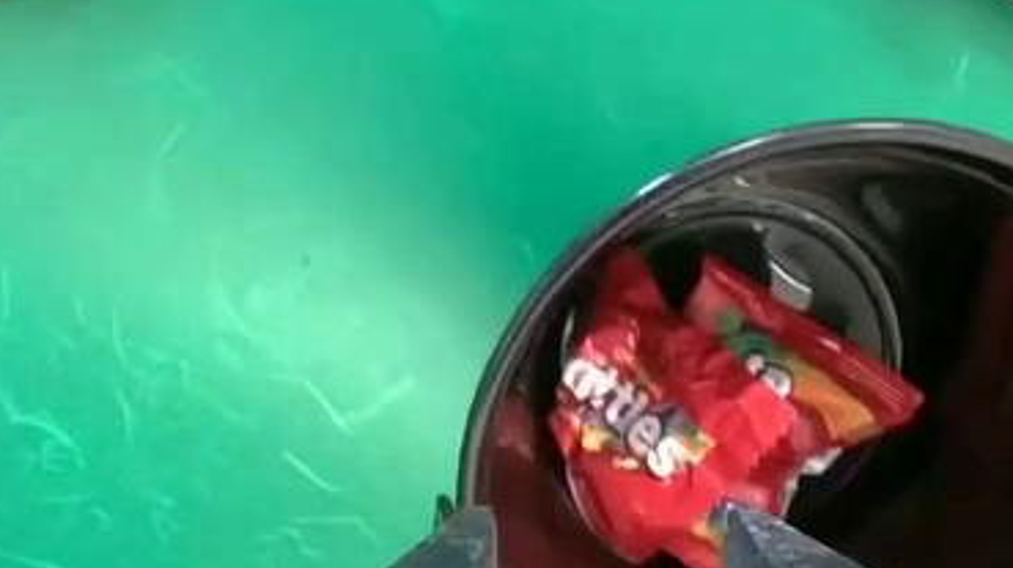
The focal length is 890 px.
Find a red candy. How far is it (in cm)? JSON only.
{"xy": [704, 415], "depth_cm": 23.6}
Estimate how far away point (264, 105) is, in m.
0.265
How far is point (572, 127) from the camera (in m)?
0.266
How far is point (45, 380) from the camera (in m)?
0.288
